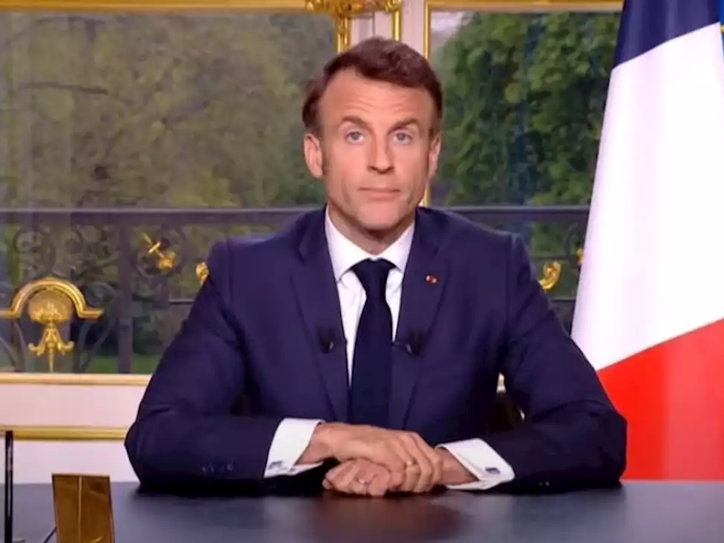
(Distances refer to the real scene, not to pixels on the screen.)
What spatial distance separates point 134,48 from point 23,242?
2.28ft

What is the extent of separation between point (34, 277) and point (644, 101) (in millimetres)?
1980

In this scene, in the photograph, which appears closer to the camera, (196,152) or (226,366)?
(226,366)

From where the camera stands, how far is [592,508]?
1697 mm

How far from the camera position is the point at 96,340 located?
3976 millimetres

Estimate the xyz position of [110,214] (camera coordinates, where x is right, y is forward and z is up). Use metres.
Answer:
(-0.77, 3.93, 0.18)

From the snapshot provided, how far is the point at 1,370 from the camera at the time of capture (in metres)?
3.97

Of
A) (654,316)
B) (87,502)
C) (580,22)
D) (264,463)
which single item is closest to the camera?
(87,502)

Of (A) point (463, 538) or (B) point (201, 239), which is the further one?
(B) point (201, 239)

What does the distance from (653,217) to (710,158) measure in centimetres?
18

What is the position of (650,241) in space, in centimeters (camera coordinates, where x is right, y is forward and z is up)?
(66, 296, 7)

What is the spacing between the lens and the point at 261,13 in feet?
12.7

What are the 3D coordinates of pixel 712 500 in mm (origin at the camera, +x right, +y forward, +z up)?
(466, 1721, -305)

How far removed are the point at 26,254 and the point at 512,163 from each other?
5.00 ft

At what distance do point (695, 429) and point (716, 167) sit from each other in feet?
1.95

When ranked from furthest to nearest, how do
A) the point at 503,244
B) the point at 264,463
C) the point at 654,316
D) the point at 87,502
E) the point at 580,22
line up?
the point at 580,22
the point at 654,316
the point at 503,244
the point at 264,463
the point at 87,502

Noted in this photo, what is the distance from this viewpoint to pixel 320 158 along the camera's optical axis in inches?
87.5

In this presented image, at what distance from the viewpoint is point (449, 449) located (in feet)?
6.32

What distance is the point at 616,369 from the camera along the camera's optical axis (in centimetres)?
300

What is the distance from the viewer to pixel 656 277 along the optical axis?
2937 mm

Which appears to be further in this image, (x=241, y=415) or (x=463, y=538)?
(x=241, y=415)

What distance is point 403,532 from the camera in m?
1.51

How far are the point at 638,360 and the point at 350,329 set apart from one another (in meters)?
1.00
